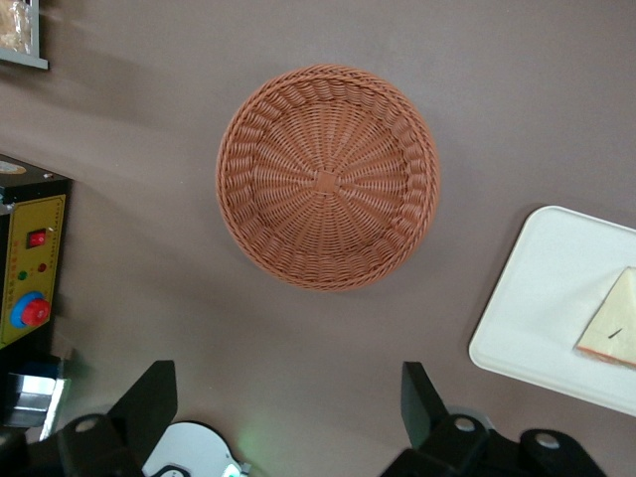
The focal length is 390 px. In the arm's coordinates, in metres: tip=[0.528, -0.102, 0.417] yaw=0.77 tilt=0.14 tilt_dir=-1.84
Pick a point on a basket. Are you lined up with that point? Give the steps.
Basket: at (328, 189)
Spot straight below the gripper: (343, 215)
Offset right in the picture ≈ -0.022 m
Offset up in the picture ≈ 0.036 m
Picture right, in the arm's axes = (cos(yaw), sin(yaw)) = (cos(0.77), sin(0.77)) = (0.718, 0.696)
Picture up, in the arm's axes = (-sin(yaw), cos(yaw)) = (-0.696, 0.718)
Move = offset right × picture right + offset up × picture up = -0.022 × (0.718, 0.696) + 0.036 × (-0.696, 0.718) = (-0.041, 0.011) m
Goal = tip + move = (0.528, -0.102) + (-0.041, 0.011) = (0.487, -0.091) m
Distance to move = √((-0.041)² + 0.011²) = 0.042 m
Lined up (within 0.02 m)? 0.042 ≥ 0.02, so no
